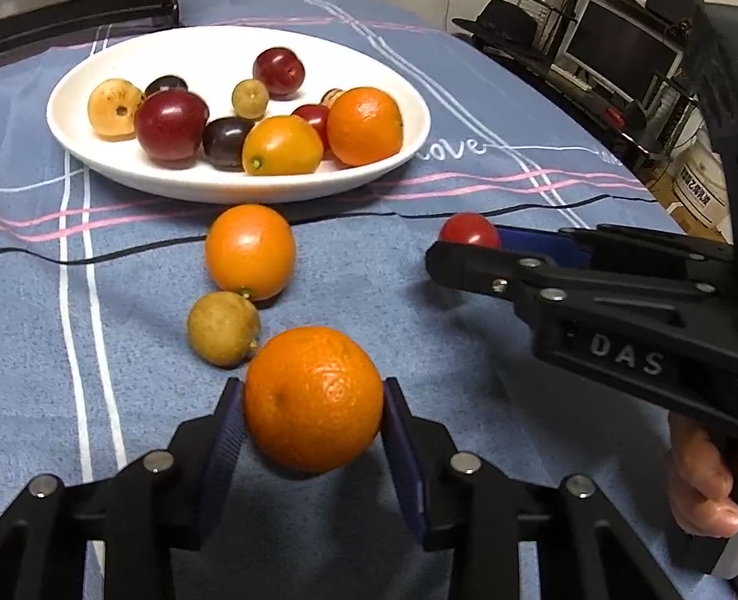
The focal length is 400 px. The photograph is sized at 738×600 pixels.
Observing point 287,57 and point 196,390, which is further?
point 287,57

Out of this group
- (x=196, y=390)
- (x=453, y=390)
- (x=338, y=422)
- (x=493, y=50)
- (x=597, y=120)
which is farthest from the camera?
(x=493, y=50)

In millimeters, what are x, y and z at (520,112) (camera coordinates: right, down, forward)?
(166, -192, 365)

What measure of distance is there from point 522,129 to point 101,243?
1.168 ft

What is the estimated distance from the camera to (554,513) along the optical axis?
7.0cm

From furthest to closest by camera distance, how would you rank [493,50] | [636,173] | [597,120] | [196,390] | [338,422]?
[493,50], [636,173], [597,120], [196,390], [338,422]

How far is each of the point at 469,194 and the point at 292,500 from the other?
0.20 metres

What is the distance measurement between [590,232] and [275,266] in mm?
135

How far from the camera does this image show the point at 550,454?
0.15 meters

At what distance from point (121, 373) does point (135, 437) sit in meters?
0.03

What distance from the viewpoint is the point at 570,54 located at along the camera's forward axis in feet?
3.84

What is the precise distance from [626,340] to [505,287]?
2.22 inches

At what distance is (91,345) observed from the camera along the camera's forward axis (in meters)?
0.12

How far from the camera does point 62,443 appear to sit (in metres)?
0.10

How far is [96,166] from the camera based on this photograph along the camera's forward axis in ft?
0.46

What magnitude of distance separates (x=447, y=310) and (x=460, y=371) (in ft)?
0.11

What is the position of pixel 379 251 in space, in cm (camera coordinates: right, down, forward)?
(0.6, -2.3, 19.2)

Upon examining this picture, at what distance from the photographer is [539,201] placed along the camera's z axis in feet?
0.86

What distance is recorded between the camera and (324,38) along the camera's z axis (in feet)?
1.20

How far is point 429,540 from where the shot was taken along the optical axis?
67 millimetres

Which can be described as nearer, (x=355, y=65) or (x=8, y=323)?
(x=8, y=323)

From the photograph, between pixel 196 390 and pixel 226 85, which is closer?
pixel 196 390

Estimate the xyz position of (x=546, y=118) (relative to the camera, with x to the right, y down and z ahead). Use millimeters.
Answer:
(208, -200, 387)
